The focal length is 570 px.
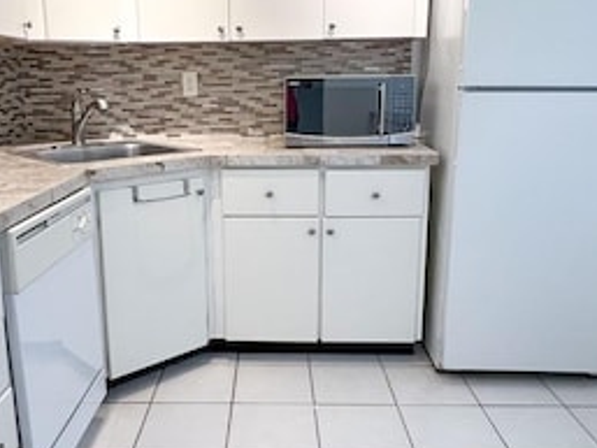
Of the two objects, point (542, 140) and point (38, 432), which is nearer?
point (38, 432)

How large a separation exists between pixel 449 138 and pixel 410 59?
0.70 m

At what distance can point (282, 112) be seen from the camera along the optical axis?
272 centimetres

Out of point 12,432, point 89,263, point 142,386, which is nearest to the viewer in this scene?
point 12,432

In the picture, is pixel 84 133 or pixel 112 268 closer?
pixel 112 268

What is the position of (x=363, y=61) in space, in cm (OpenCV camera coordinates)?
(29, -78, 268)

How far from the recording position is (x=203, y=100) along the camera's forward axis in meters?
2.68

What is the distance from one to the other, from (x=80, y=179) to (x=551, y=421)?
1.80m

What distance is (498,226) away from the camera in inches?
84.3

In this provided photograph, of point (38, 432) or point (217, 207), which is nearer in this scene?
point (38, 432)

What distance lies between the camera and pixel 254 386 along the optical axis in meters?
2.23

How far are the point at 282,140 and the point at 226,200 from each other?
0.52 metres

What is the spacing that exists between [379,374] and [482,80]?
121 centimetres

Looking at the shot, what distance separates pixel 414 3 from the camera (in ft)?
7.73

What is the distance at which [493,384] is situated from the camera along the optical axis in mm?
2316

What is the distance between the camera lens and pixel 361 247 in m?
2.31

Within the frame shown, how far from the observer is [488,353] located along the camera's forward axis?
2275 millimetres

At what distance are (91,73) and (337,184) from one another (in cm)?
132

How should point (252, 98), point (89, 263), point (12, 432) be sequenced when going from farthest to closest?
point (252, 98) > point (89, 263) > point (12, 432)

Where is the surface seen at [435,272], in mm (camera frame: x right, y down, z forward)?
(543, 190, 2371)

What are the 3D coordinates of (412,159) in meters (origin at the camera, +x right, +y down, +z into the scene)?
(0.42, -0.26, 2.19)

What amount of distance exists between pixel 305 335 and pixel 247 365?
273 millimetres

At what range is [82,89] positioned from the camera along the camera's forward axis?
103 inches
